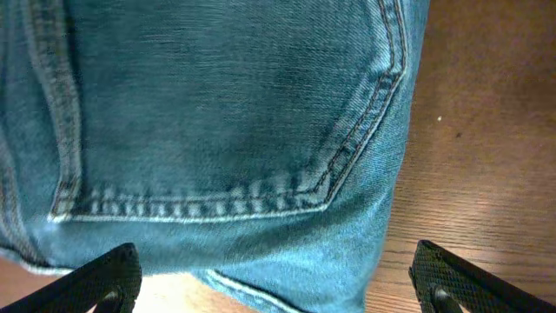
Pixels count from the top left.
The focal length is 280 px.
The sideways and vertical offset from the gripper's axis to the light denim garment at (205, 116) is 2.9 cm to the left and 3.7 cm up.
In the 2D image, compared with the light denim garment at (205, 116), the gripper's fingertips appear lower.
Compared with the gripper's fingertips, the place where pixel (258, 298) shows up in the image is lower.
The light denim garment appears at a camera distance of 11.4 cm.
